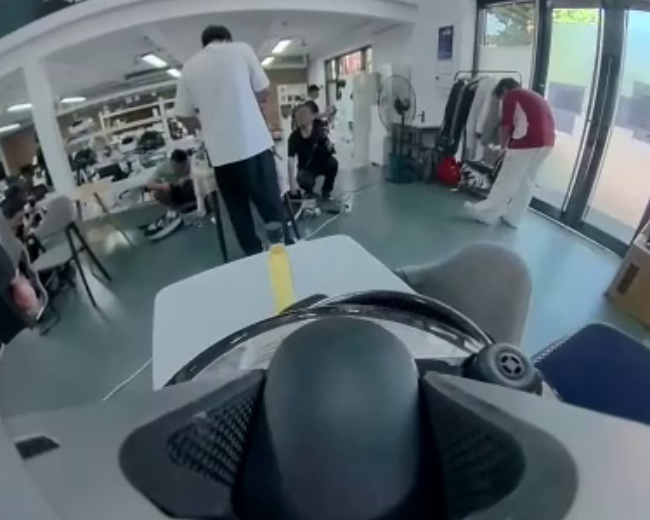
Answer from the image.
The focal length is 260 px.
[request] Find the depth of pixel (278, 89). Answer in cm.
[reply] Approximately 667.3 cm
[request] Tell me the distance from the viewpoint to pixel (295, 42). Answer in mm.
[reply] Approximately 5663 mm
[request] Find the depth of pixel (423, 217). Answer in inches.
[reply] Approximately 123.2 in
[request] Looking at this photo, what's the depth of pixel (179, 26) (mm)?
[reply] Approximately 3524 mm
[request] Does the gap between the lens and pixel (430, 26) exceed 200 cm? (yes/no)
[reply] Yes
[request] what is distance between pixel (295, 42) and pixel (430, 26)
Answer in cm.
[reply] Approximately 379.6 cm
